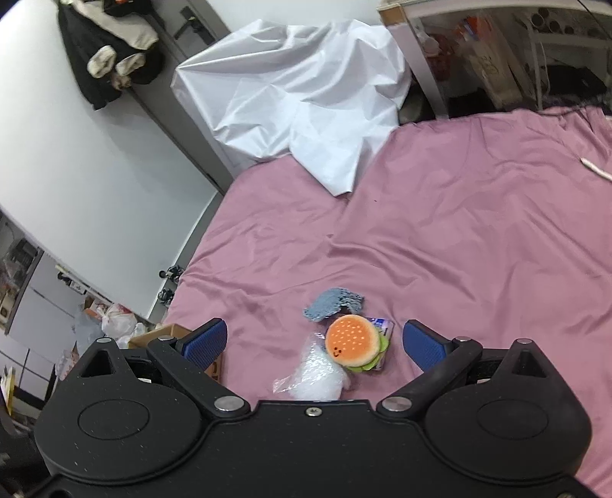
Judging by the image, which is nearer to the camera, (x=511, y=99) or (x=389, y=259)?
(x=389, y=259)

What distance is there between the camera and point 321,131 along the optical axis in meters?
0.57

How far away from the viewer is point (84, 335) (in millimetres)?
1486

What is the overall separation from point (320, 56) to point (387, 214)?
1.623 feet

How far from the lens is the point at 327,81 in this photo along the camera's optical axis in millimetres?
578

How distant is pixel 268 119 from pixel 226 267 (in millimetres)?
383

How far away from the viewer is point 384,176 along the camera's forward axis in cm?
41.0

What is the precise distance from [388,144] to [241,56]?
1.592 ft

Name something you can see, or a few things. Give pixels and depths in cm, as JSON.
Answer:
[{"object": "pink bed", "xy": [477, 229], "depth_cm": 28.0}, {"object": "burger toy", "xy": [353, 341], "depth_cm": 23.8}, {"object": "small purple packet", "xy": [382, 328], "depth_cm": 25.9}]

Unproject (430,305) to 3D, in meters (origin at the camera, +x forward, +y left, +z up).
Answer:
(0.265, -0.116, -0.053)

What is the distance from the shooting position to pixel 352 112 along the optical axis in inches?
22.39

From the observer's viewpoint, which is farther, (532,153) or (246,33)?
(246,33)

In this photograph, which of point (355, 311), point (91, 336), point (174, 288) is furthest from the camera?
point (91, 336)

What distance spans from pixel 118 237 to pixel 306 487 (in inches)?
57.86

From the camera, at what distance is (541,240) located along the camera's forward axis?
0.777ft

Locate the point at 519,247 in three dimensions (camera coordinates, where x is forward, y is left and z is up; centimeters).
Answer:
(24.6, -21.9, 0.5)

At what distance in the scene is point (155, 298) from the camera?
1305 mm

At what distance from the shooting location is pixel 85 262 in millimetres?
1012
